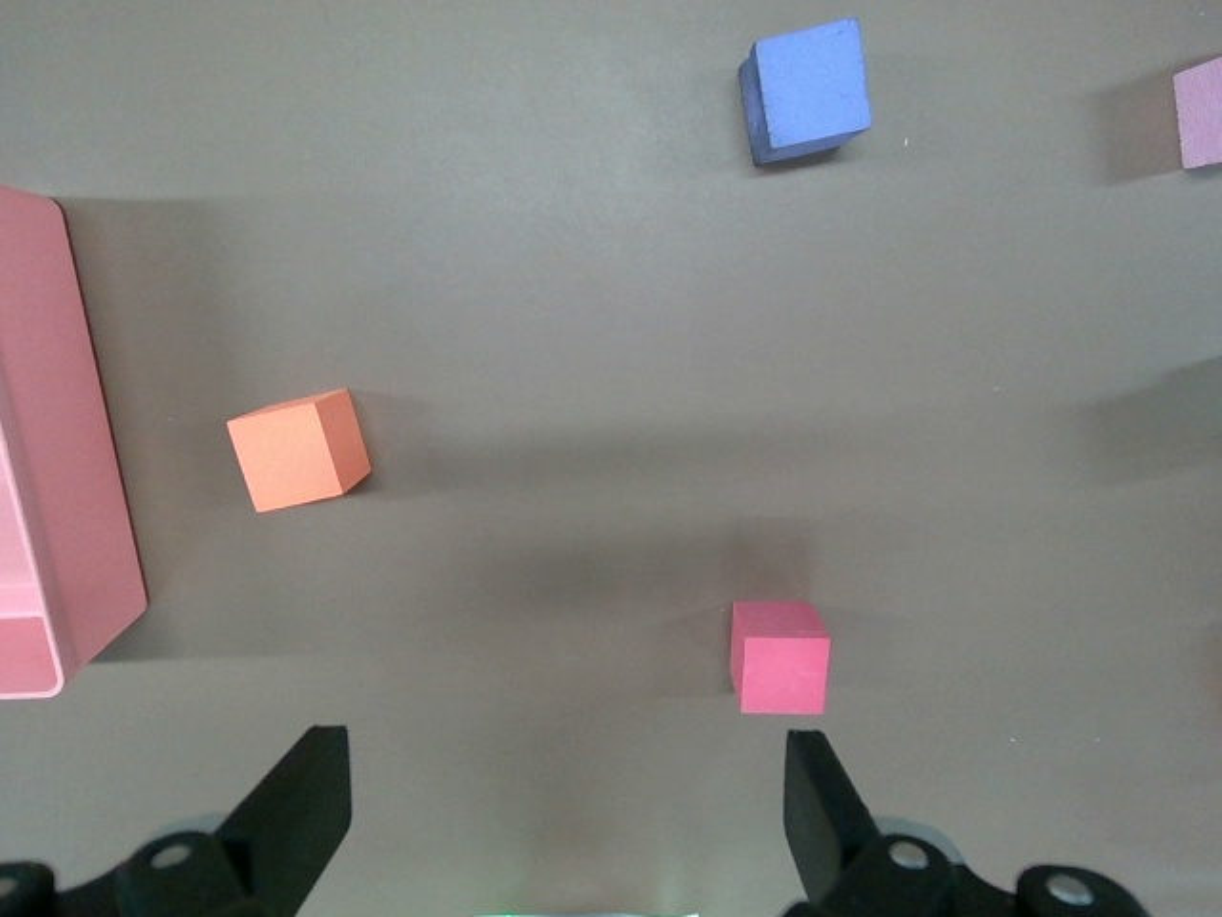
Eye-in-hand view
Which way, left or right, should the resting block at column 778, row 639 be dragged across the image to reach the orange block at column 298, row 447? left
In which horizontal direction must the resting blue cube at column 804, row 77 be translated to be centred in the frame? left
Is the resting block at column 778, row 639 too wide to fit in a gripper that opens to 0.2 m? no
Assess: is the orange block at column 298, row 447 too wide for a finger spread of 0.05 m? yes
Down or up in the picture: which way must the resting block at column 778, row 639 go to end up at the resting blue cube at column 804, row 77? up
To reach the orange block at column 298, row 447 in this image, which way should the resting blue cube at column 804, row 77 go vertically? down
